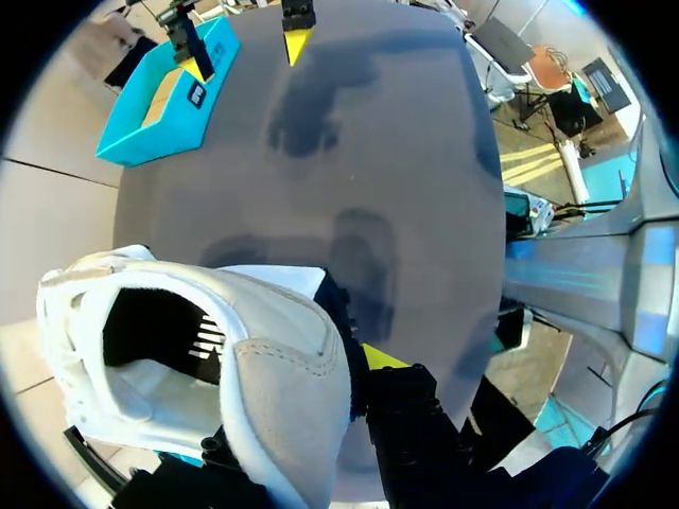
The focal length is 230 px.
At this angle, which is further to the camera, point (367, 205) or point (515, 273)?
point (515, 273)

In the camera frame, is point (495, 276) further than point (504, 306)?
No

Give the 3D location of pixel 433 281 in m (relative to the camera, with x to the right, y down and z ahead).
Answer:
(0.167, 0.038, 0.366)

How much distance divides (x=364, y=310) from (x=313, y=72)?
505 mm

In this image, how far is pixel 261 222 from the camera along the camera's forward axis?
375 millimetres

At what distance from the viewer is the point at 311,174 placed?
369mm

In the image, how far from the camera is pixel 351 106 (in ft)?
1.190

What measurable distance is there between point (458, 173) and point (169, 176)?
24.22 inches

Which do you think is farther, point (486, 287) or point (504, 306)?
point (504, 306)

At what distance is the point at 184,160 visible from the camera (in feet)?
1.241

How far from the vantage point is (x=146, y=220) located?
38.6 cm

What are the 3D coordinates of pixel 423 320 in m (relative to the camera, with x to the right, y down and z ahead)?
(0.153, 0.108, 0.369)

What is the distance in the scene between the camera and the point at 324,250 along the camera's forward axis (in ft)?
1.220

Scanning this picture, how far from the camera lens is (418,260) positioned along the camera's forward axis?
366mm

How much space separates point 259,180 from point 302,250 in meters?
0.153

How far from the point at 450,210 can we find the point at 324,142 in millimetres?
258

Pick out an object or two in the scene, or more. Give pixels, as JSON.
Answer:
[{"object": "white shoe", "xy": [277, 386]}]

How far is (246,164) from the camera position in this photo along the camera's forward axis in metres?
0.373
